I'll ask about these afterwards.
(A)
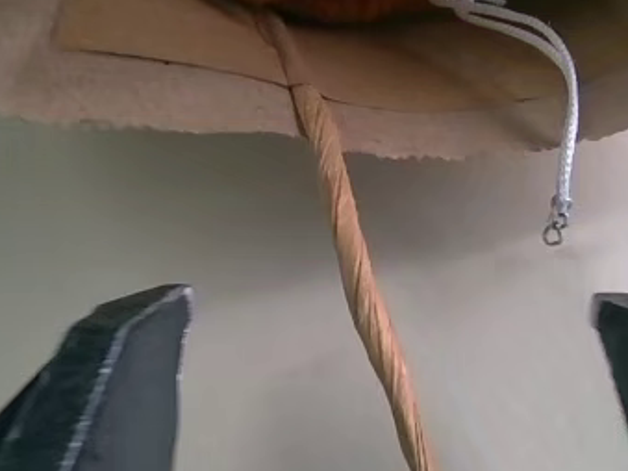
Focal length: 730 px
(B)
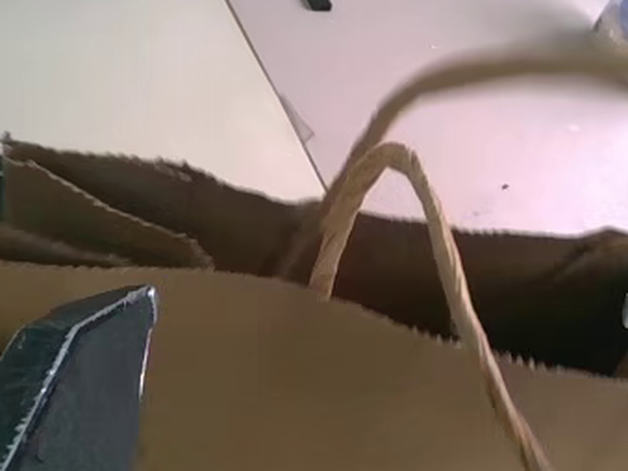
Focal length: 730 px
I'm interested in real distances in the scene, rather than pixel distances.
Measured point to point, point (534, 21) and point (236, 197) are 0.458 m apart.
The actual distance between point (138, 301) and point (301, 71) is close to 0.333 m.
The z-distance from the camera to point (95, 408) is 0.078 m.
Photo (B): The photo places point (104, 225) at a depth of 0.147 m.
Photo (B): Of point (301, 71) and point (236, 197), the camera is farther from point (301, 71).
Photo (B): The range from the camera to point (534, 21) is 0.543 m.
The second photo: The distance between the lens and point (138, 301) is 0.099 m.
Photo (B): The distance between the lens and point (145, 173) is 0.150 m.
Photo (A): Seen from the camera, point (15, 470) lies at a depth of 0.062 m.
